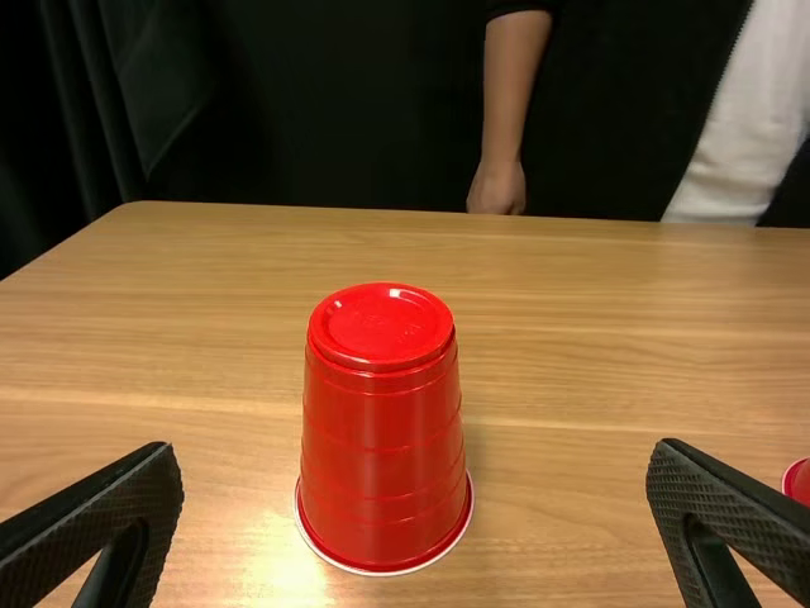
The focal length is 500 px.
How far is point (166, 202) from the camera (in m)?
0.63
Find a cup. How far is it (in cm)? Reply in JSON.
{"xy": [384, 490], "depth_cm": 20.5}
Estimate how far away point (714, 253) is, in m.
0.53
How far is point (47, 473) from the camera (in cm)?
27.3
